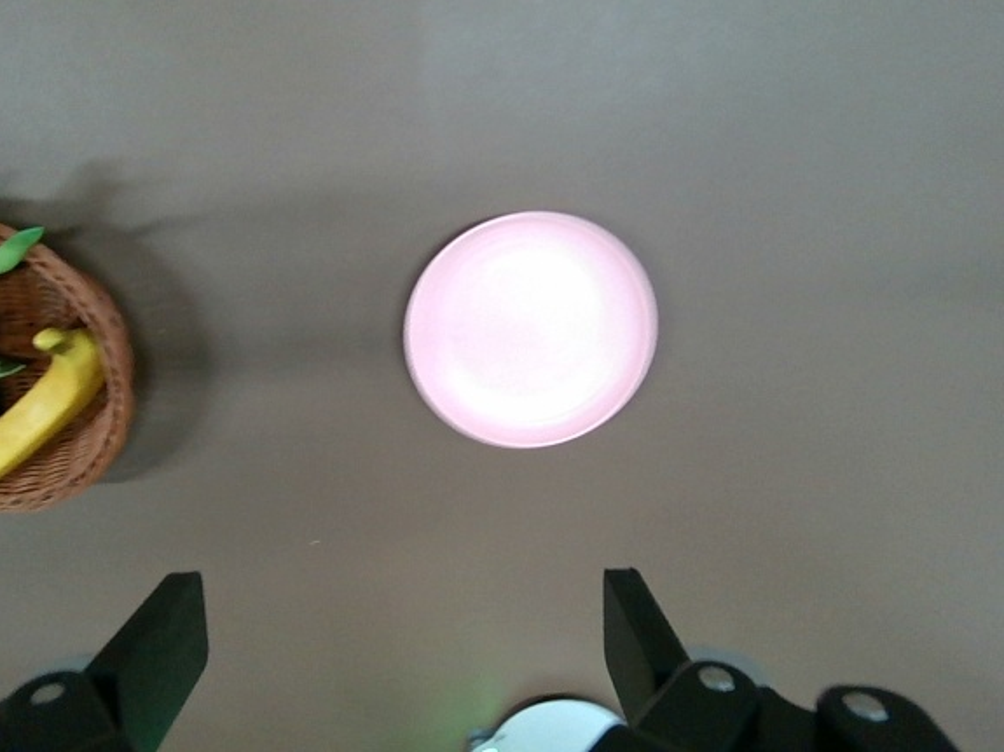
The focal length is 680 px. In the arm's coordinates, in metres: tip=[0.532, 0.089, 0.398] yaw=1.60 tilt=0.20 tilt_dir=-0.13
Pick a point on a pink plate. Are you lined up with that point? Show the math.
Pink plate: pixel (533, 320)
Going straight down, the gripper lands at: (445, 262)
Gap right in the picture ~ 0.071 m
Gap up in the picture ~ -0.050 m
Picture right, in the arm's axes = (cos(yaw), sin(yaw)) = (cos(1.60), sin(1.60)) = (-0.029, 1.000)
Picture up, in the arm's axes = (-sin(yaw), cos(yaw)) = (-1.000, -0.029)
Move = gap right * picture right + gap up * picture up = 0.071 * (-0.029, 1.000) + (-0.050) * (-1.000, -0.029) = (0.048, 0.072) m
Target = tip + move = (0.532, 0.089) + (0.048, 0.072) = (0.580, 0.161) m
Distance to move = sqrt(0.048**2 + 0.072**2) = 0.087 m
Lined up (within 0.02 m)? 0.087 >= 0.02, so no
